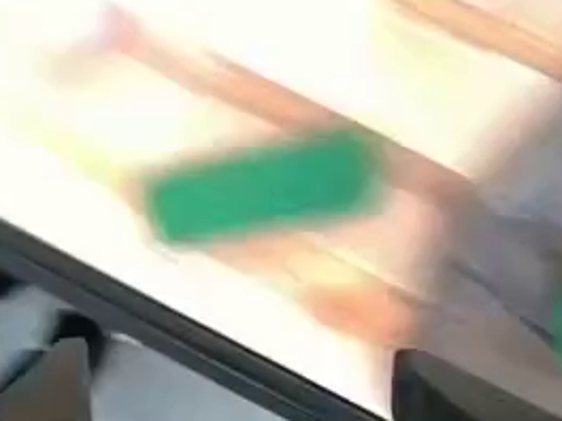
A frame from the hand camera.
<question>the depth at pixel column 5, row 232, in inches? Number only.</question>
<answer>10.3</answer>
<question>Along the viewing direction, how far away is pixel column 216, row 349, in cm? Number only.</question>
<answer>26.2</answer>
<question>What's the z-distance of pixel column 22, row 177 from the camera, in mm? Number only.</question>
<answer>252</answer>
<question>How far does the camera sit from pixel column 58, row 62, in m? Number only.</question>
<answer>0.232</answer>
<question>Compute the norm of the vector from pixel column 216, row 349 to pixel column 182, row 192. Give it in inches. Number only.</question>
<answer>2.7</answer>
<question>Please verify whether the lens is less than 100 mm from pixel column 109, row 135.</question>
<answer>no</answer>
